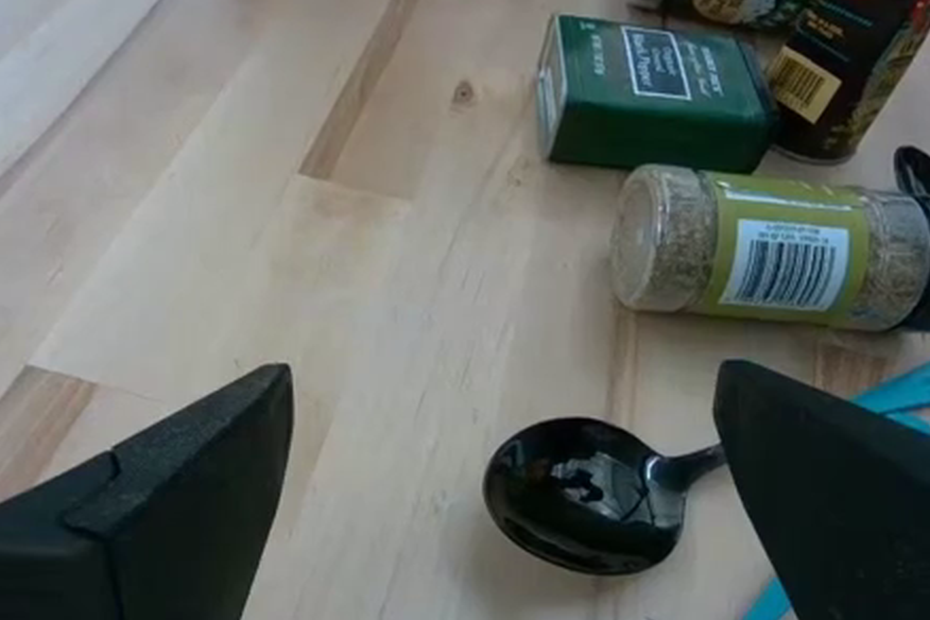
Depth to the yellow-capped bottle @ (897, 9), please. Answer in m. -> Approx. 0.230 m.
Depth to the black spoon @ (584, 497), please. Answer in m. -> Approx. 0.158 m.
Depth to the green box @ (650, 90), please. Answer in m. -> Approx. 0.247 m.
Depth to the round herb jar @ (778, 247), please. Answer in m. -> Approx. 0.194 m.
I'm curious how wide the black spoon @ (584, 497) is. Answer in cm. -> Approx. 3.8 cm.
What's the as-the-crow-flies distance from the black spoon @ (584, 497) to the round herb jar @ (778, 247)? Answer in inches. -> Approx. 3.7 in.
